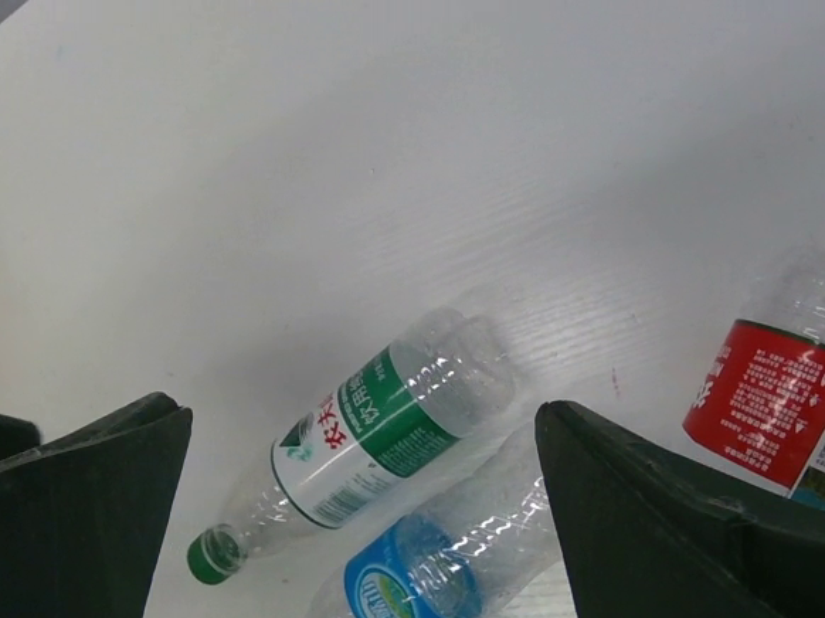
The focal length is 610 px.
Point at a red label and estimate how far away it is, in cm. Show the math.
Pixel: (793, 404)
Edges: (760, 474), (824, 346)
Size in pixels = √((824 − 760)² + (474 − 346)²) = 143 px
True size ≈ 5.3 cm
Depth = focal length × true size / size in pixels = 610 × 5.3 / 143 = 22.6 cm
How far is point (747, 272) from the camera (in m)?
0.289
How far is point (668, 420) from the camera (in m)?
0.300
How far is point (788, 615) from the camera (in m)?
0.062
